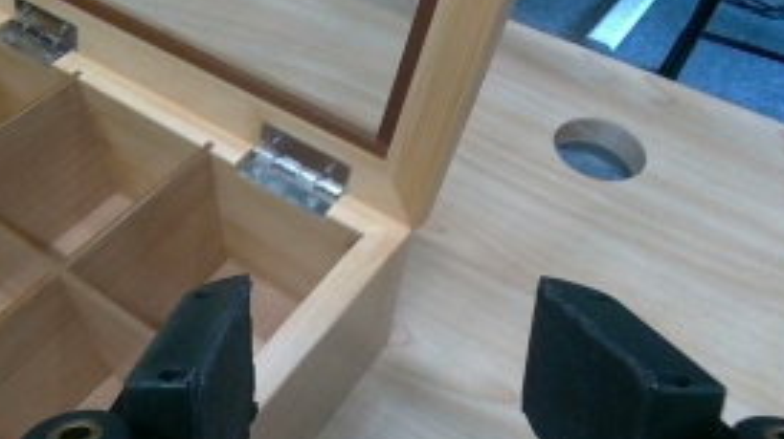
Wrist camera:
Sliding the lid over to the hinge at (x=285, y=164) would move it in the image in this vertical direction: down.
toward the lid, the camera-relative depth direction for the hinge: farther
